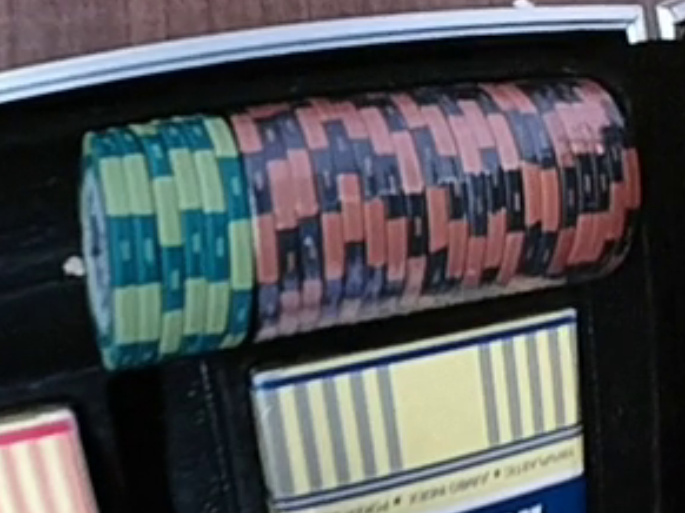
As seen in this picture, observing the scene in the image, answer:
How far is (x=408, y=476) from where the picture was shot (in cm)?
14.4

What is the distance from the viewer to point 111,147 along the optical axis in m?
0.12

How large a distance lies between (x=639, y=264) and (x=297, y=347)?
66 millimetres

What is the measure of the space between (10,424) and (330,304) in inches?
2.30

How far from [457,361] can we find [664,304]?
42 mm

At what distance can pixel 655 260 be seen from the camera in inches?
5.63

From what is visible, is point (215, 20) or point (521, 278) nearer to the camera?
point (521, 278)

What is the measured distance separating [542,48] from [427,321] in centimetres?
5.7

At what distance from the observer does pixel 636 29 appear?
0.15m

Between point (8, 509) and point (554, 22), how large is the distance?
0.13m

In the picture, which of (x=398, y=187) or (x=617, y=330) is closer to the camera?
(x=398, y=187)

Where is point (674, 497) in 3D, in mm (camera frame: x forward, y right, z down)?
(146, 68, 47)

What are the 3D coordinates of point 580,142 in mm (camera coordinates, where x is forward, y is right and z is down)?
(132, 40, -20)

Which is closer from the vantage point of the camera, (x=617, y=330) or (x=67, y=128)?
(x=67, y=128)

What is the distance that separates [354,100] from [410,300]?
0.03 m

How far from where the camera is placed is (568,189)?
0.428 feet

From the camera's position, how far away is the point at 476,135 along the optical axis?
12.8 centimetres

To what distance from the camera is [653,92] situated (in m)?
0.14

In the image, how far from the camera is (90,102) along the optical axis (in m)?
0.13

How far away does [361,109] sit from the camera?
0.420 feet

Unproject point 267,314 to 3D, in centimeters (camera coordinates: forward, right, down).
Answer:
(12.3, -1.2, 0.9)
